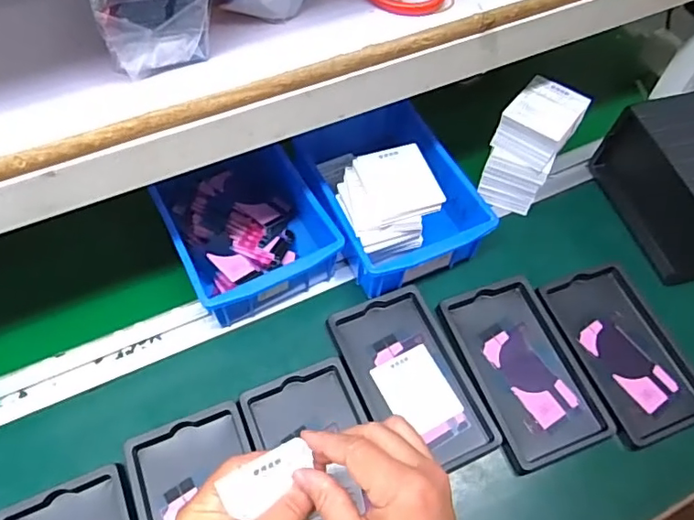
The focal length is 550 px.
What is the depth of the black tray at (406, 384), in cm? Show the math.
Opposite edges: (367, 301), (457, 468)
Actual span ≈ 16.8 cm
Span in pixels = √((457 − 367)² + (468 − 301)²) = 190 px
Depth = focal length × actual span ÷ span in pixels = 550 × 16.8 ÷ 190 = 48.6 cm
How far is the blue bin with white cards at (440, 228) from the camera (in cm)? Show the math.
Opposite edges: (355, 116), (437, 270)
Actual span ≈ 16.8 cm
Span in pixels = √((437 − 355)² + (270 − 116)²) = 174 px
Depth = focal length × actual span ÷ span in pixels = 550 × 16.8 ÷ 174 = 53.1 cm
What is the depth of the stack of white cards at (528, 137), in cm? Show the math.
Opposite edges: (567, 87), (495, 211)
Actual span ≈ 14.5 cm
Span in pixels = √((567 − 495)² + (211 − 87)²) = 143 px
Depth = focal length × actual span ÷ span in pixels = 550 × 14.5 ÷ 143 = 55.8 cm
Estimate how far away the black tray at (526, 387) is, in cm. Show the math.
Opposite edges: (490, 284), (569, 454)
Actual span ≈ 16.7 cm
Span in pixels = √((569 − 490)² + (454 − 284)²) = 187 px
Depth = focal length × actual span ÷ span in pixels = 550 × 16.7 ÷ 187 = 49.1 cm
